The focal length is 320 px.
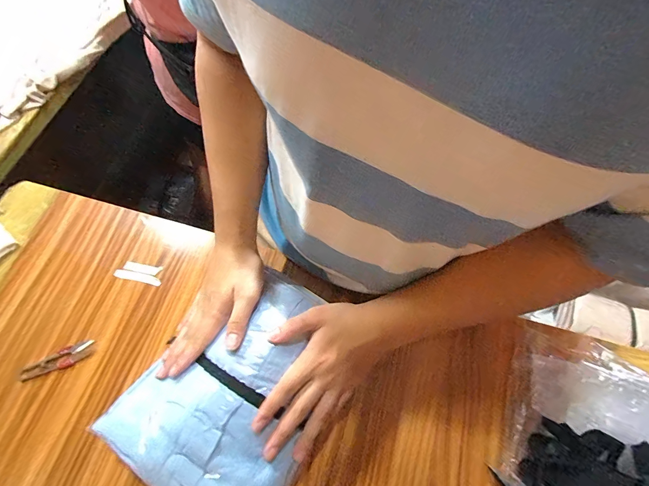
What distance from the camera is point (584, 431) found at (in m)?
0.388

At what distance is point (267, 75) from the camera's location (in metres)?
0.218

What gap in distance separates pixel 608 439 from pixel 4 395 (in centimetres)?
77.2

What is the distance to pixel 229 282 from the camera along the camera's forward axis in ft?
1.244

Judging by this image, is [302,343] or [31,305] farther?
[31,305]

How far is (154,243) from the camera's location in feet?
1.710

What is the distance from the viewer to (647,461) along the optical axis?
13.78 inches

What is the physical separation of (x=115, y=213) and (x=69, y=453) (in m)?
0.352

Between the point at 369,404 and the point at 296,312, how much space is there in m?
0.163

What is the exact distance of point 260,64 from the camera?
216 mm

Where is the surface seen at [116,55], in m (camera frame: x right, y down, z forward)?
(-0.507, -0.454, 0.773)

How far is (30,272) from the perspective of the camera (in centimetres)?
50.8

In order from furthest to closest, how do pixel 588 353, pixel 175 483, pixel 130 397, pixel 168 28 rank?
pixel 168 28 > pixel 588 353 > pixel 130 397 > pixel 175 483

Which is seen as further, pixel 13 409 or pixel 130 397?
pixel 13 409

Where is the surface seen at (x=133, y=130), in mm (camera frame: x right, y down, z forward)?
(-561, -329, 933)

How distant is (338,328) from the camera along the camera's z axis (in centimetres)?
37.2

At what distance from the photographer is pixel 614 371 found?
15.37 inches

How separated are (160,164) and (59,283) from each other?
2.283 feet

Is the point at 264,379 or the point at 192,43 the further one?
the point at 192,43

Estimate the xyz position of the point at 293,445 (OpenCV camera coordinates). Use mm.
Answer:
(-35, 225, 357)

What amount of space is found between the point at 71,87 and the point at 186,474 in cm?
79.1

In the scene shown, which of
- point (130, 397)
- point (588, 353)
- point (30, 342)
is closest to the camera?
point (130, 397)

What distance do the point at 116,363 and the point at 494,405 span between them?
1.726ft
